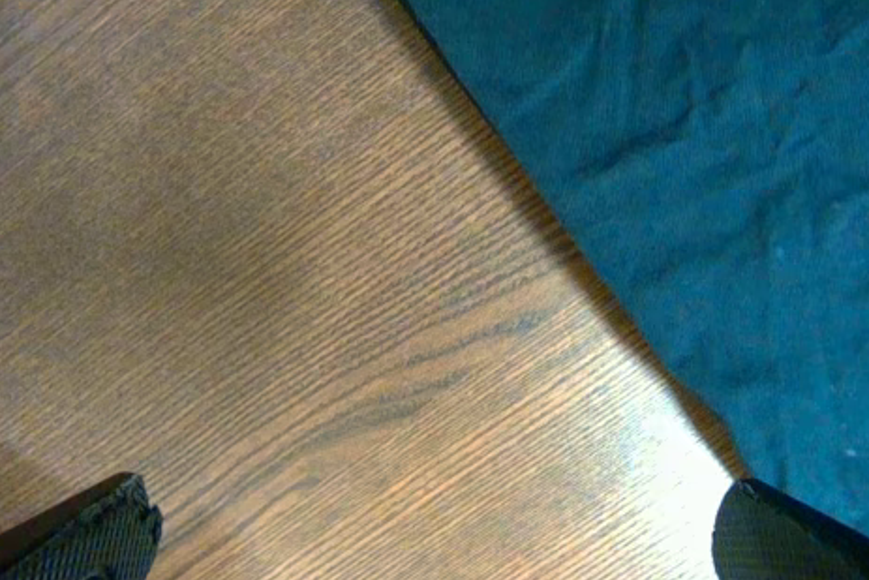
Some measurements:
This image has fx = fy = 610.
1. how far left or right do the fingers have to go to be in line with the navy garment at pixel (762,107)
right 10.1 cm
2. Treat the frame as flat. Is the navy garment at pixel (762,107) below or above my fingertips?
above
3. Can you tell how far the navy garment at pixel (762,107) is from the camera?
about 18.6 cm
